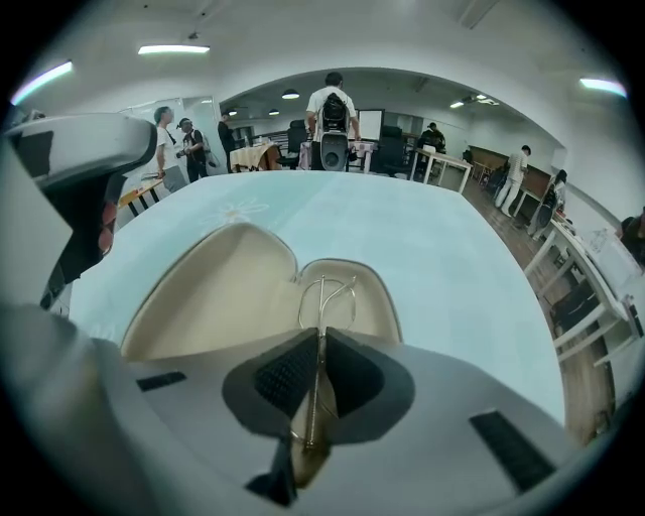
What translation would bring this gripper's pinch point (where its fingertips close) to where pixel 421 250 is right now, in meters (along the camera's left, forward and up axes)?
(-0.148, 0.085, 0.060)

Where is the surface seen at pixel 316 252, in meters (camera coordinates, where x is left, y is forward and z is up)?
(0.006, 0.194, 0.004)

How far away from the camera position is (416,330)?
116 millimetres

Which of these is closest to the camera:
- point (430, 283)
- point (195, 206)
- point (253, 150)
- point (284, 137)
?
point (430, 283)

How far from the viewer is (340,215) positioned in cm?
26.3

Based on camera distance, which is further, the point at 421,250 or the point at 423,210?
the point at 423,210

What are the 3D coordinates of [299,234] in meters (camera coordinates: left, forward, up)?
(0.033, 0.224, 0.032)

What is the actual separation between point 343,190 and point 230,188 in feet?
1.158

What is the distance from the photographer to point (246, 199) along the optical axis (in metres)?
0.342

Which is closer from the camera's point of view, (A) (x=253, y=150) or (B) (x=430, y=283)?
(B) (x=430, y=283)

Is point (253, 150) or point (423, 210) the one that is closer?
point (423, 210)

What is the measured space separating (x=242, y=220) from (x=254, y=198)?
0.106 meters

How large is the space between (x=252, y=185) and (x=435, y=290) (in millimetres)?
502

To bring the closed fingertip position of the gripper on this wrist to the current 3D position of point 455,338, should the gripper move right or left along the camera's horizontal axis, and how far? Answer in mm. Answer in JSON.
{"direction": "right", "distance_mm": 130}

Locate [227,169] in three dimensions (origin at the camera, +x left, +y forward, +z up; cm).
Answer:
(268.5, 359.8, 244.5)

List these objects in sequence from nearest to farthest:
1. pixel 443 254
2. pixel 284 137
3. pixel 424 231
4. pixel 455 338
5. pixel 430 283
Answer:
pixel 455 338, pixel 430 283, pixel 443 254, pixel 424 231, pixel 284 137

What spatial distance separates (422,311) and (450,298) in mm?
44

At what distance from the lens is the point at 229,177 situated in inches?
21.56

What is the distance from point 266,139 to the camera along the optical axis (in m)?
2.637

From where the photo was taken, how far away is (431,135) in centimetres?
249.5

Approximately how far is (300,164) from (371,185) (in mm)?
2199

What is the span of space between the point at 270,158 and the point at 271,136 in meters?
0.925

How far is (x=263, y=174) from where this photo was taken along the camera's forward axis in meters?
0.510

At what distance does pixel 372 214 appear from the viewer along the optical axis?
10.48 inches

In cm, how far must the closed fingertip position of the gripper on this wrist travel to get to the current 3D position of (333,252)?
10.6

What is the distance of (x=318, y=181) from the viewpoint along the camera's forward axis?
0.406 meters
